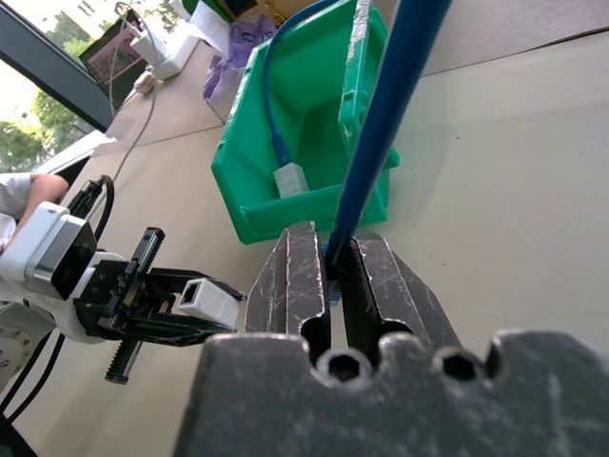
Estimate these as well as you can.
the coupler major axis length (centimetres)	3.9
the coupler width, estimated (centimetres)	2.2
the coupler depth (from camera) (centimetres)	22.7
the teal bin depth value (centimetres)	25.4
